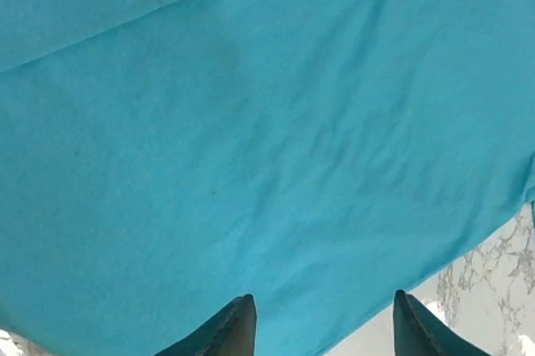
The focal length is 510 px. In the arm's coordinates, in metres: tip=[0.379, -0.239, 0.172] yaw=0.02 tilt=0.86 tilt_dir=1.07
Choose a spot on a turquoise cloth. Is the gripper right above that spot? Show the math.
Turquoise cloth: at (166, 123)
Going straight down, the gripper lands at: (184, 234)
Offset right in the picture ~ -0.008 m
Offset up in the picture ~ 0.061 m
Picture right, in the arm's axes = (cos(yaw), sin(yaw)) = (cos(0.02), sin(0.02)) = (1.000, 0.020)
Picture up, in the arm's axes = (-sin(yaw), cos(yaw)) = (-0.020, 1.000)
Move = offset right * picture right + offset up * picture up = -0.008 * (1.000, 0.020) + 0.061 * (-0.020, 1.000) = (-0.009, 0.061) m
New position = tip + move = (0.379, -0.239) + (-0.009, 0.061) = (0.370, -0.178) m
Length of the move = sqrt((-0.009)**2 + 0.061**2) = 0.062 m
Lined up (within 0.02 m)? 0.062 >= 0.02, so no
